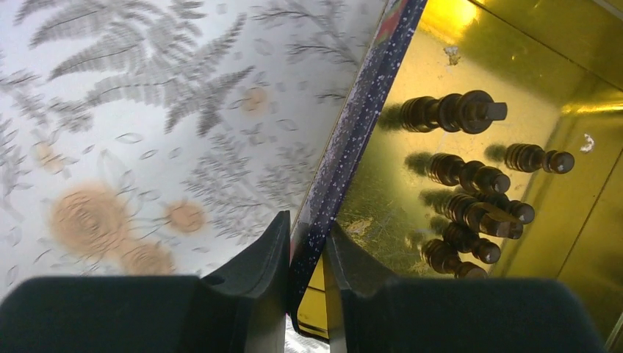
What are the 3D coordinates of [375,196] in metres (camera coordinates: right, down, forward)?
(0.036, 0.010, 0.183)

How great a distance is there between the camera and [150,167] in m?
0.181

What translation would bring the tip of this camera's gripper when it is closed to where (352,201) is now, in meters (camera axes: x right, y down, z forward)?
(0.025, -0.007, 0.033)

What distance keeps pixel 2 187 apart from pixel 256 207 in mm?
143

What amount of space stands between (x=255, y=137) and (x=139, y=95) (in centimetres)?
6.7

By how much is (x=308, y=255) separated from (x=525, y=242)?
16.3 centimetres

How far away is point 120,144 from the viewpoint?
17.8 cm

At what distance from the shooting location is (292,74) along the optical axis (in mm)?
178

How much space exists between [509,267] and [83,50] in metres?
0.280

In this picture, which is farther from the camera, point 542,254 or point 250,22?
point 542,254

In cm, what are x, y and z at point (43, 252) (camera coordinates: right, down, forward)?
(-16.0, 4.3, 18.5)

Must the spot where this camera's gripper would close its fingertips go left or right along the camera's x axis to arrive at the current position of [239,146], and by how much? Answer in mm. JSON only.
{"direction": "left", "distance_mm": 40}

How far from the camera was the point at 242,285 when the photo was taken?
2.74 inches

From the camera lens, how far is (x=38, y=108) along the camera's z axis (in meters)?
0.171

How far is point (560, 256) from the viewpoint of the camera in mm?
198

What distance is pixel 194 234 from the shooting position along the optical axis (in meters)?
0.190

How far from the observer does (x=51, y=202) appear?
181mm

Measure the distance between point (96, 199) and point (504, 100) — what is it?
0.244 meters

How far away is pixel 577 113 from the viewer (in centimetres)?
18.7

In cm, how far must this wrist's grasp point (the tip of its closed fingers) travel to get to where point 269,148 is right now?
5.6

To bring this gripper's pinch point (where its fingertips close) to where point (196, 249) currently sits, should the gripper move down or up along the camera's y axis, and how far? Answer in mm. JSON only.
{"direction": "down", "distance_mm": 24}

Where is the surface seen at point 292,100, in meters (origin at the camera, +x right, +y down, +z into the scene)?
(-0.012, -0.045, 0.180)

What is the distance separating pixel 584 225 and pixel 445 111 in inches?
5.10

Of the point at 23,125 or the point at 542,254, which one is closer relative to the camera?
the point at 23,125
